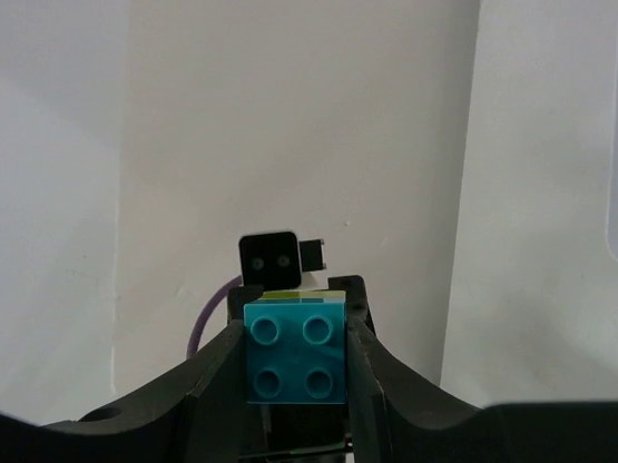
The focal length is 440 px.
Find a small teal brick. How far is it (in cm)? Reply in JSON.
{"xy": [295, 336], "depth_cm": 13.2}
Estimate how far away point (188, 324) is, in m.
0.754
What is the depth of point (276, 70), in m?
0.699
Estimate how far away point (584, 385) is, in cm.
32.6
